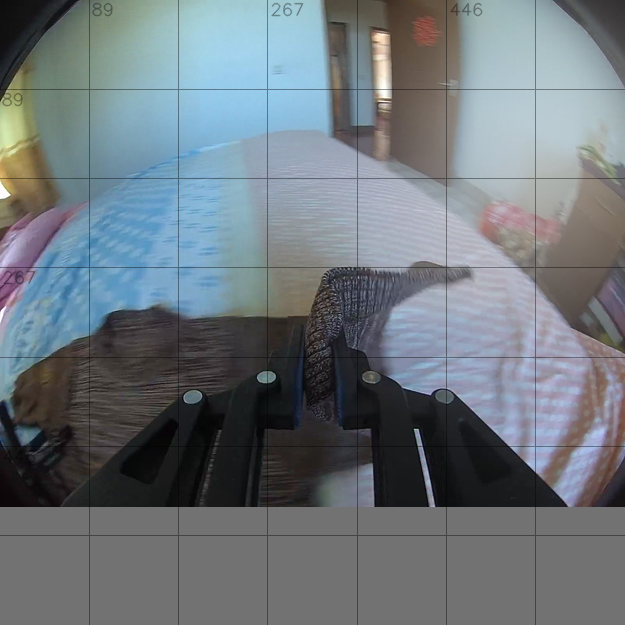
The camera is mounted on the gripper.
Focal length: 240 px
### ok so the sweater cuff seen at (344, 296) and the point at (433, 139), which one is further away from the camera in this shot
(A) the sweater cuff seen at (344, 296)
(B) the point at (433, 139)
(B) the point at (433, 139)

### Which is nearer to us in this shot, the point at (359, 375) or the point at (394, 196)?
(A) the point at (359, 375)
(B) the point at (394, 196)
(A) the point at (359, 375)

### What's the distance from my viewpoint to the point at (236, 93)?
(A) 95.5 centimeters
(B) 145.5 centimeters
(B) 145.5 centimeters

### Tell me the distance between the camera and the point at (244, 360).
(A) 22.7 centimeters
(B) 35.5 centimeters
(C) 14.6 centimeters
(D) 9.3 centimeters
(A) 22.7 centimeters

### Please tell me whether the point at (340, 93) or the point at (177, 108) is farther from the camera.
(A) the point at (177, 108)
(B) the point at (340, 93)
(B) the point at (340, 93)

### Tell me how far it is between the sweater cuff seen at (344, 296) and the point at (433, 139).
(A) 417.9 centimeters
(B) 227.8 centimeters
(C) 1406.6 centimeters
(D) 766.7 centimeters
(B) 227.8 centimeters

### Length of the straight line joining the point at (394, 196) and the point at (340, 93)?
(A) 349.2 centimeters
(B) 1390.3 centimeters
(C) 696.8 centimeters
(A) 349.2 centimeters

